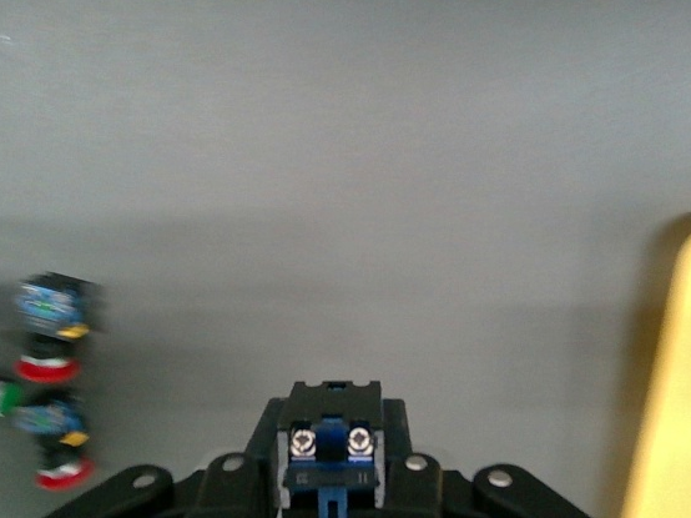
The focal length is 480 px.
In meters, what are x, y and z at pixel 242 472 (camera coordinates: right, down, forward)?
(-0.025, 0.051, 0.115)

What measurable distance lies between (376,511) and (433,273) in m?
0.245

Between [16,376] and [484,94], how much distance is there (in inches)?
17.07

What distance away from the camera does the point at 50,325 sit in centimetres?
36.5

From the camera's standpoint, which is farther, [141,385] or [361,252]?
[141,385]

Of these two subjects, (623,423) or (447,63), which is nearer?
(447,63)

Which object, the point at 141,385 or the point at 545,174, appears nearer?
the point at 545,174

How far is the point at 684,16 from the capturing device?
0.291m

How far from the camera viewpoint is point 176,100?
13.13 inches

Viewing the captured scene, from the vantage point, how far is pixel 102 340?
0.393 metres

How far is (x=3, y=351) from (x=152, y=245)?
6.65 inches

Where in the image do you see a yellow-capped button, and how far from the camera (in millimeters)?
[328,468], 121 millimeters

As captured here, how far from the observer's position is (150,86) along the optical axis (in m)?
0.332

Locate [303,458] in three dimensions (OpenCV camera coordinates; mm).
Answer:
(-11, 52, 124)

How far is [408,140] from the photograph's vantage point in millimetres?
327

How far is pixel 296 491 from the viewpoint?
4.80 inches

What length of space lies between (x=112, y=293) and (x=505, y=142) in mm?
314

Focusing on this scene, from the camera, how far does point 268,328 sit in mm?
376
